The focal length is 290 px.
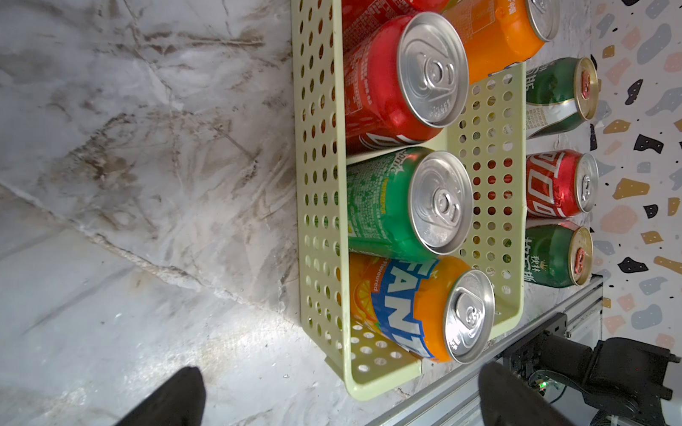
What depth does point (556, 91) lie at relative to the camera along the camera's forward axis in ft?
0.877

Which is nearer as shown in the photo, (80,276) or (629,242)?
(80,276)

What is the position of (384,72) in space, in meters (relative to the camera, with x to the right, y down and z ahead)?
(0.022, -0.067, 0.147)

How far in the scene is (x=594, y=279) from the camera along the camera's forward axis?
0.639 meters

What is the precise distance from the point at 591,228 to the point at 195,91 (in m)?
0.829

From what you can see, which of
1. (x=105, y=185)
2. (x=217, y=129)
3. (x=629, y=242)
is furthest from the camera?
(x=629, y=242)

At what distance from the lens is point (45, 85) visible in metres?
0.158

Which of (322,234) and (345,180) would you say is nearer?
(345,180)

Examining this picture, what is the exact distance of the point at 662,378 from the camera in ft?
1.110

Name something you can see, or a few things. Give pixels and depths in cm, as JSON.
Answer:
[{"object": "marble tabletop", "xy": [242, 344], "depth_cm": 21.8}]

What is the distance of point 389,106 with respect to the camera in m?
0.152

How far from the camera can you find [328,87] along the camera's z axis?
178 millimetres

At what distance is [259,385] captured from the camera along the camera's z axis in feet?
0.740

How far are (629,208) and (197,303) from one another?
32.37 inches

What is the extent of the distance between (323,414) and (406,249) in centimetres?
18.9

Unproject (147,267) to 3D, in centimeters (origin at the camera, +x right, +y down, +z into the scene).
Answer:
(-12.5, 3.3, 18.4)

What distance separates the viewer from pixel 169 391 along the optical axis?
0.264 feet

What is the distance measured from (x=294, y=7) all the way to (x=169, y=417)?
9.91 inches
